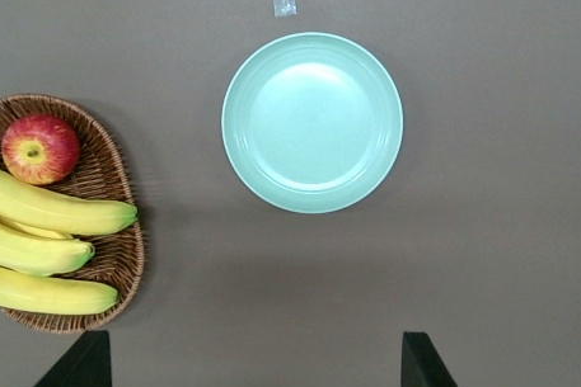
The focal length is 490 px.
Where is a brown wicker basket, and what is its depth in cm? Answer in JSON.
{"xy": [99, 177], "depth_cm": 56.5}
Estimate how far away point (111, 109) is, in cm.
56.8
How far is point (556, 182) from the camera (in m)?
0.559
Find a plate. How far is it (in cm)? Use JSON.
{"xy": [312, 107], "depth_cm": 55.4}
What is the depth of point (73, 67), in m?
0.563
